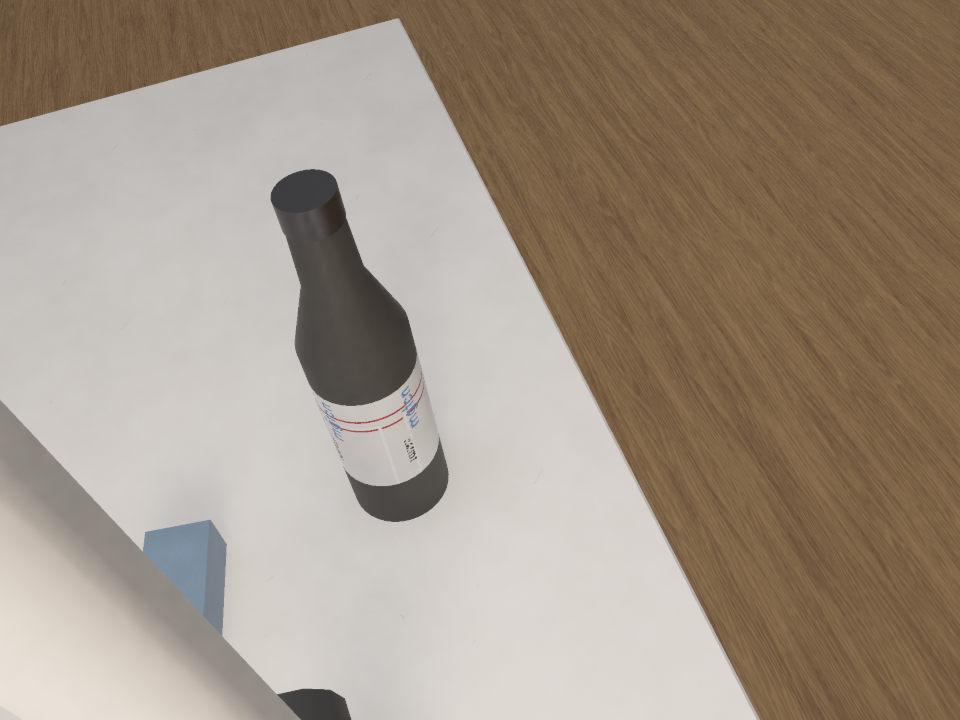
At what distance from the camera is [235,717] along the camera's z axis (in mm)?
248

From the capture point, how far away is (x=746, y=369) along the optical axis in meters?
1.745

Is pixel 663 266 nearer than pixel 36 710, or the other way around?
pixel 36 710

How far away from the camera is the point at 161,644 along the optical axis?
0.699ft

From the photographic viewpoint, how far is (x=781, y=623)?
4.650 feet

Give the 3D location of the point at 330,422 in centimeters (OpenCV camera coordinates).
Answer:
(-8.0, 3.4, 49.6)

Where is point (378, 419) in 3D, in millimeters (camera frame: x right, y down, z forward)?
(-53, 31, 484)

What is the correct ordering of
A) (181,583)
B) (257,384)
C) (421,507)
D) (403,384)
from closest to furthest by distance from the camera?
(403,384) → (181,583) → (421,507) → (257,384)

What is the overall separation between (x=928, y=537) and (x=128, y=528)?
131.3 centimetres

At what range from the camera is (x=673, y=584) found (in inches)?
20.12

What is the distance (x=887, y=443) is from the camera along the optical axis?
63.08 inches

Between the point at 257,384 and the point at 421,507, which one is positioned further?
the point at 257,384

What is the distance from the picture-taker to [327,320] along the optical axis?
17.35 inches

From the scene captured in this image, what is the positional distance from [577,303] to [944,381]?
0.701m

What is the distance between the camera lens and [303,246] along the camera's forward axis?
0.412 meters

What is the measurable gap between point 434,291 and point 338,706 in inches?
15.01

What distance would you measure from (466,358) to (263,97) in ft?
1.336

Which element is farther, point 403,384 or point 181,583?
point 181,583

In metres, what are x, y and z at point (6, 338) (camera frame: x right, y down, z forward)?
(-0.364, -0.017, 0.710)

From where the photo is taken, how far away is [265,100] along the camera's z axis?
885mm

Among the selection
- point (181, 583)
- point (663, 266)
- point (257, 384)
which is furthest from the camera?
point (663, 266)

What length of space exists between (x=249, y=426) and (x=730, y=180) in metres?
1.711

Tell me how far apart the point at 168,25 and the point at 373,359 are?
2838 millimetres
